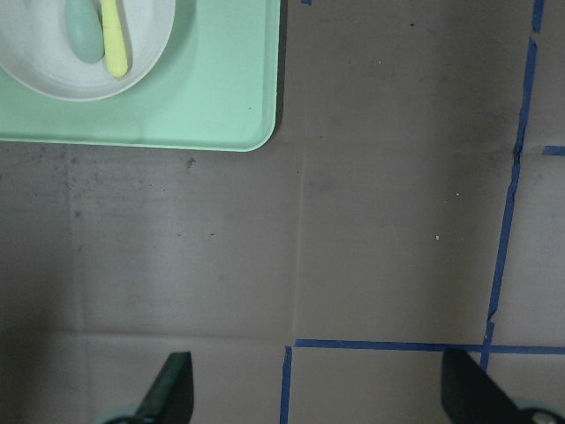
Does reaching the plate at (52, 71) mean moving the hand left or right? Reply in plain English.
In the photo, the plate at (52, 71) is found to the left of the gripper.

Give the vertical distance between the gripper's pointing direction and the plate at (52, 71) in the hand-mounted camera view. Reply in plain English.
The up/down move of the end effector in its own frame that lines it up with the plate at (52, 71) is 0.176 meters up.

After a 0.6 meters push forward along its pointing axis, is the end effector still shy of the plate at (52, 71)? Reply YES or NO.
NO

